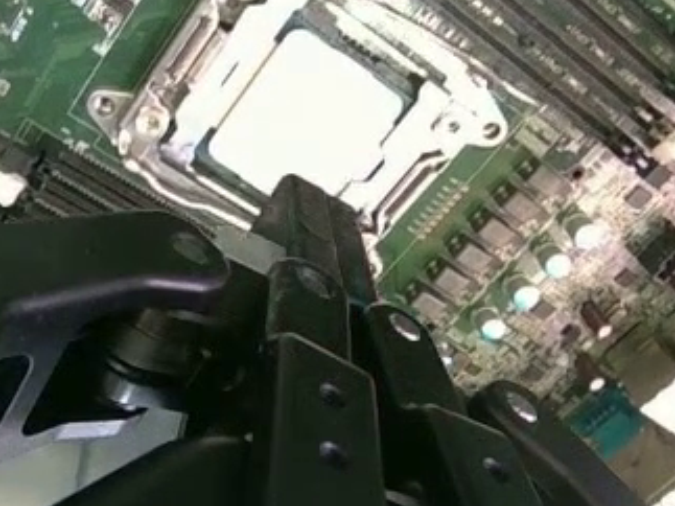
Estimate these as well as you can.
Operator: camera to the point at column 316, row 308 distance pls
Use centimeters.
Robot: Close to 11.6 centimeters.
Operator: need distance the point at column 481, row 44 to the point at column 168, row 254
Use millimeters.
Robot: About 151 millimeters.
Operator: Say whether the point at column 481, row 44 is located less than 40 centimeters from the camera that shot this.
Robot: yes
